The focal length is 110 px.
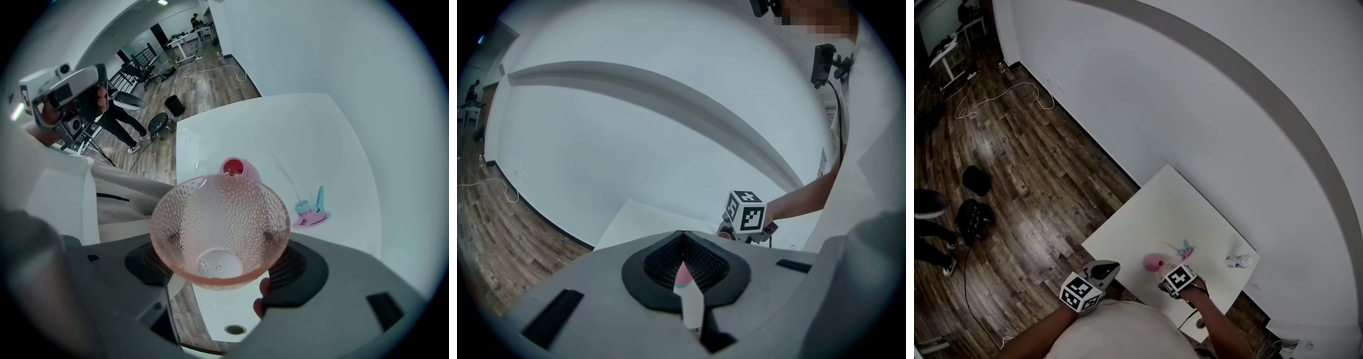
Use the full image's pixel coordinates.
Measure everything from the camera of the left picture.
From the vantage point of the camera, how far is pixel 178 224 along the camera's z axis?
0.228ft

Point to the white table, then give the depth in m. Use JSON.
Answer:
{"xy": [294, 134], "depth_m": 0.255}

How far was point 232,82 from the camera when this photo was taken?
1.48 m

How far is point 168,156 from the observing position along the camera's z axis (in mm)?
1361

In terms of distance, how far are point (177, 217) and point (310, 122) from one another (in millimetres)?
404

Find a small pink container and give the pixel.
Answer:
(235, 169)

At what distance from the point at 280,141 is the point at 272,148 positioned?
0.111 ft

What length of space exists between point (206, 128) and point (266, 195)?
1.053ft

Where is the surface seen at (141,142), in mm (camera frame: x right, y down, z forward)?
(-1444, -634, 1602)

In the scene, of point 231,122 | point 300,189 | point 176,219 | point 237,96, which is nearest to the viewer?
point 176,219

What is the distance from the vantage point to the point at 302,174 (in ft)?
0.75

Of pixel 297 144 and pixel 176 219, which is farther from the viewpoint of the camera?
pixel 297 144

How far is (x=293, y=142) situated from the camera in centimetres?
25.1

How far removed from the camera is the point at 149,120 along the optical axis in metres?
1.72

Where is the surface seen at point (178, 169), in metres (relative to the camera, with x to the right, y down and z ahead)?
(-0.131, -0.024, 0.308)

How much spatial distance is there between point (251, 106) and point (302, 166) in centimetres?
24.3

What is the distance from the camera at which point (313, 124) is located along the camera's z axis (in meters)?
0.25

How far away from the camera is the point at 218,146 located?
0.980 feet

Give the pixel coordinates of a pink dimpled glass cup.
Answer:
(219, 221)

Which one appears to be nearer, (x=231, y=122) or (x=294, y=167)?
(x=294, y=167)
